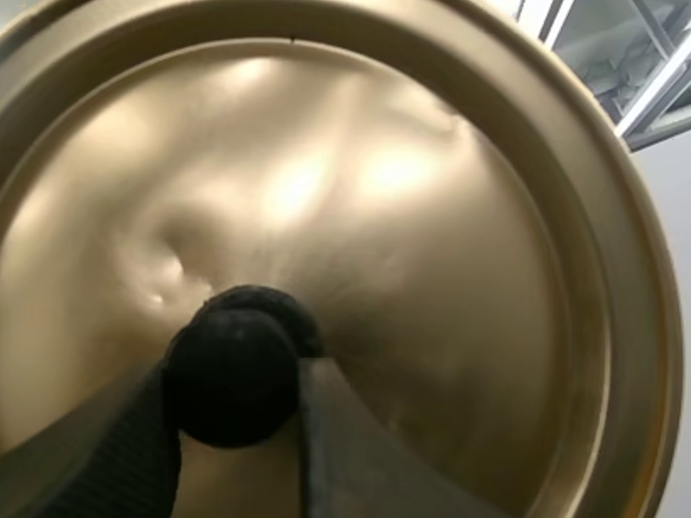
Is the distance from the camera to the spot at pixel <666, 103> greater than the distance to the spot at pixel <690, 250>?
Options: No | Yes
Yes

I'm wondering how far the spot at pixel <671, 58> is from the spot at pixel <553, 24>.
Options: 441cm | 679cm | 186cm | 286cm
186cm

Depth reading at the spot at pixel <671, 58>?
Options: 1221cm | 685cm | 384cm
384cm

